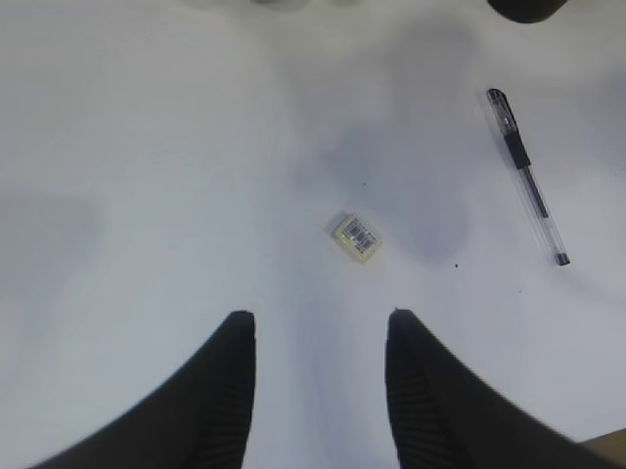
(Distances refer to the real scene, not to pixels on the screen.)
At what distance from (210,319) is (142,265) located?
60 millimetres

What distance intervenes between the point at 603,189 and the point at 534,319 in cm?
12.8

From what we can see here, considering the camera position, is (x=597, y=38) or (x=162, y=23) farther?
(x=597, y=38)

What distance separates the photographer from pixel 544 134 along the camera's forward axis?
1.318 ft

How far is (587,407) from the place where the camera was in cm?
37.0

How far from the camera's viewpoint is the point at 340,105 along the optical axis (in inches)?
14.83

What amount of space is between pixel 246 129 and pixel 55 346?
19.7 centimetres

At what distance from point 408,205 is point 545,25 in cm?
20.7

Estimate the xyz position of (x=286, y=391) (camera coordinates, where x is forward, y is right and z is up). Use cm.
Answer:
(33.6, -1.9, -12.0)

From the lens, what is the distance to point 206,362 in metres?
0.09

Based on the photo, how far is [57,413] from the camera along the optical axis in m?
0.31

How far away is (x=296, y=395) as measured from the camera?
0.34 m

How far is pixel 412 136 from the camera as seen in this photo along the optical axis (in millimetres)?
382

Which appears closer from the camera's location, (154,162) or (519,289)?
(154,162)

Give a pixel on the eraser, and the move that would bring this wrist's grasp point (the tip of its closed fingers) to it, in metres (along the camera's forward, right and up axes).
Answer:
[356, 236], offset (0.227, 0.029, 0.018)

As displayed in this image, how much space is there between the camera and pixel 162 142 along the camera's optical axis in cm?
35.0

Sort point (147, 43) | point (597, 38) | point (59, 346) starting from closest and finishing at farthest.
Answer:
point (59, 346), point (147, 43), point (597, 38)

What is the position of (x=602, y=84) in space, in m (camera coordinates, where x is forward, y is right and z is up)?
(0.419, 0.249, 0.116)
